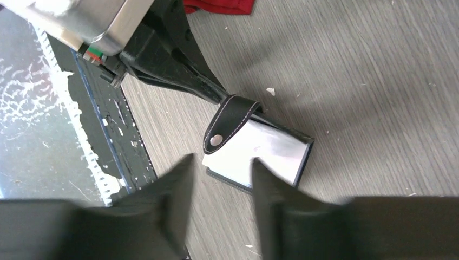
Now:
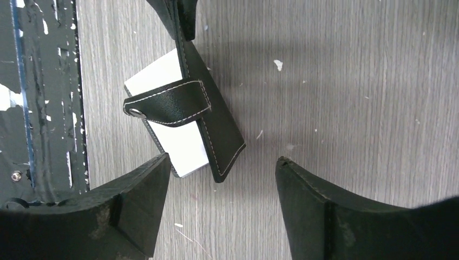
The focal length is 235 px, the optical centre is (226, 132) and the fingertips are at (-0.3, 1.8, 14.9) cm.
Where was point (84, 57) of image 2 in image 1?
[146, 141]
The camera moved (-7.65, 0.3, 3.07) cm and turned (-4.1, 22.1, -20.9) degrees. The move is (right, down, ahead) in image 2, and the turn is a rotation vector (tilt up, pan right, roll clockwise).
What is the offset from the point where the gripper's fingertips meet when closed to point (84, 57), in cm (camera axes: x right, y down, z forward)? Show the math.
Same point in image 1: (146, 141)
Lens distortion: small
Corrected for the turn = (146, 141) rotated by (4.1, -22.1, 20.9) degrees = (30, 69)
Parallax in x = 30 - 84 = -54 px
Pixels from centre = 30 - 226 = -196 px
Depth = (focal length * move right - pixels from centre * move ahead) / parallax = (235 * (-7.65) - (-196) * 3.07) / (-54) = (-1797.75 - (-601.72)) / (-54) = -1196.03 / (-54) = 22.1 cm
Right of the camera ≈ -13.5 cm
Down from the camera ≈ -7.3 cm
Offset = (right, down, depth) - fingertips = (-13.5, -7.3, 22.1) - (-0.3, 1.8, 14.9) = (-13.2, -9.1, 7.2) cm
Is that point where the fingertips would close? no
